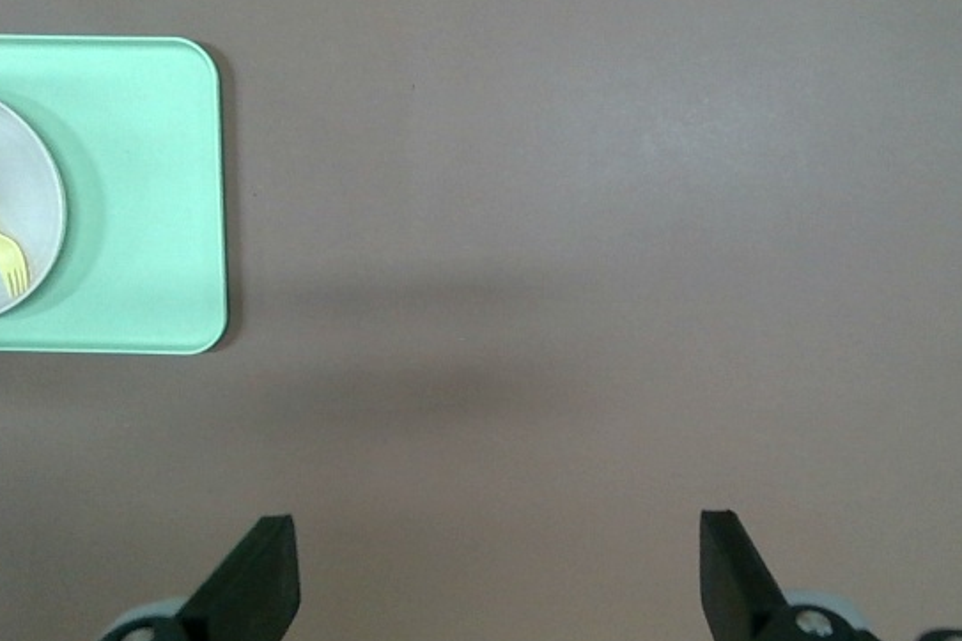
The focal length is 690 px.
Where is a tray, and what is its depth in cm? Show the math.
Position in the image: (124, 110)
Edge pixels: (100, 38), (100, 351)
Size in pixels = 351 − 38 = 313 px
Real size ≈ 26.7 cm
Distance = focal length × real size / size in pixels = 690 × 26.7 / 313 = 58.9 cm
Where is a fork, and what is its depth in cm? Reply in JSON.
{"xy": [6, 254], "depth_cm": 58.3}
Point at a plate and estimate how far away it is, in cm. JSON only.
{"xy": [18, 183], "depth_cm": 57.9}
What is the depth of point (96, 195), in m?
0.581
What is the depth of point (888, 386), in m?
0.586
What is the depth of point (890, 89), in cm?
55.5
